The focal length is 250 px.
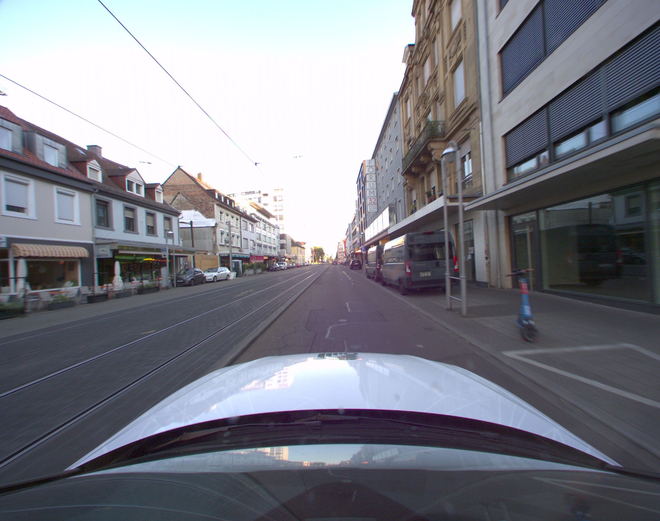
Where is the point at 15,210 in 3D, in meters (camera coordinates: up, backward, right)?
(2.73, -13.99, -18.05)

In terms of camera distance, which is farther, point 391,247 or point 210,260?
point 210,260

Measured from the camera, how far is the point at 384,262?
45.8 ft

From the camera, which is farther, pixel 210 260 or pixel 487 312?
pixel 210 260

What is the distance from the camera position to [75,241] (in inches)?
620

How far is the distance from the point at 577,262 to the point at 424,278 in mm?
5956

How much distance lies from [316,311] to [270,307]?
1564 mm

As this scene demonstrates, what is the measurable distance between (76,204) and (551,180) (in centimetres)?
2414

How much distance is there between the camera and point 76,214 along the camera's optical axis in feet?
52.2

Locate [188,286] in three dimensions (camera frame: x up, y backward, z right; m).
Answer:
(-2.25, -20.17, -11.92)

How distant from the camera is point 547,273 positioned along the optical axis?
26.7ft

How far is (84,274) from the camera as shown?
1625 centimetres

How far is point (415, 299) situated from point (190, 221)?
28.0m

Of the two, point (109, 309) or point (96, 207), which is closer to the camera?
point (109, 309)

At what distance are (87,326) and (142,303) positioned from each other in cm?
492

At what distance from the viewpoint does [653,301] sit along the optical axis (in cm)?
638

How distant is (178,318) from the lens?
6.96 meters

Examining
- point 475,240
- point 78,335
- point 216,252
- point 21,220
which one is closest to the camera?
point 78,335

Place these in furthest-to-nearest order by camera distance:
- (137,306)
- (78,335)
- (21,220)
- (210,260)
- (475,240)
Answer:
(210,260) → (21,220) → (475,240) → (137,306) → (78,335)

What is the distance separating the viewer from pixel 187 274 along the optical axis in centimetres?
2081

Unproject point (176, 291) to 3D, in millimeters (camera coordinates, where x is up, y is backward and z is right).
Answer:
(-2114, -16035, -10270)

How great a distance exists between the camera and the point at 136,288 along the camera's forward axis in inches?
622

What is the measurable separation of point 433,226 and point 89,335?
53.7 ft
